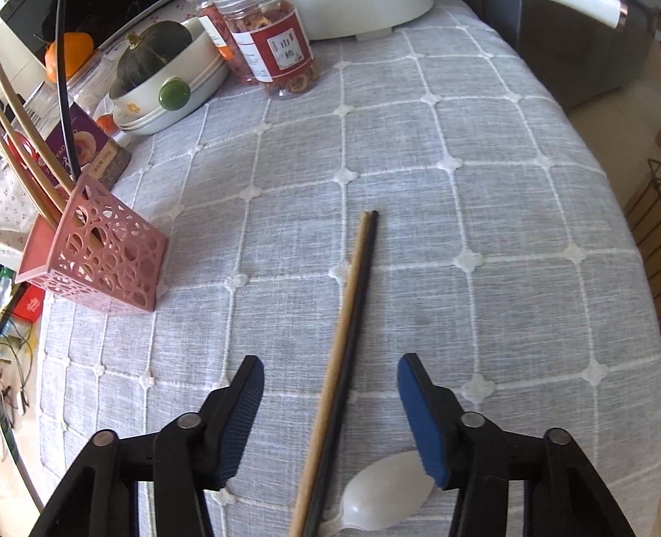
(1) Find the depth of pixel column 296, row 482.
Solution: 0.140 m.
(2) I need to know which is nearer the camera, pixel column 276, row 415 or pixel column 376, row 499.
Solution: Pixel column 376, row 499.
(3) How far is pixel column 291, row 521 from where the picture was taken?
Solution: 0.126 m.
